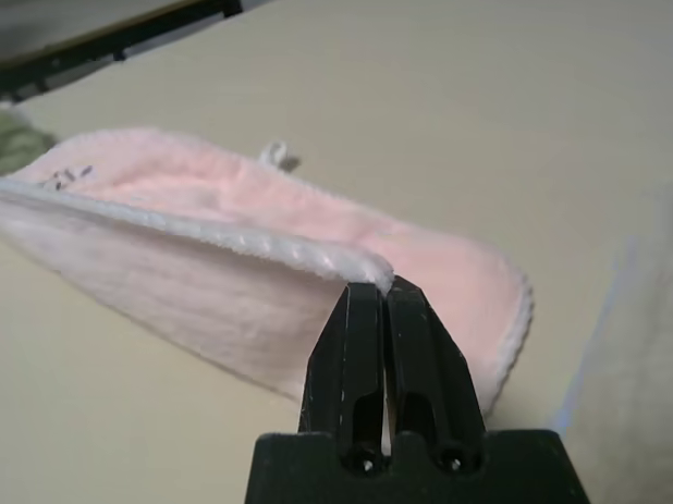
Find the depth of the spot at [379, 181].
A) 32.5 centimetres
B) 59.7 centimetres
A
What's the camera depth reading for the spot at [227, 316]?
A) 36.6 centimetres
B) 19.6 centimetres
B
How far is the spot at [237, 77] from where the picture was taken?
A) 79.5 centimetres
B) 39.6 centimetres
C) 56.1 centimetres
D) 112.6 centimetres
C
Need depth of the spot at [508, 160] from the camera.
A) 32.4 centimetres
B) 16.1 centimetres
A
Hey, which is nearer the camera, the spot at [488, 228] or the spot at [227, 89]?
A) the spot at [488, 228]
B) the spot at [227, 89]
A
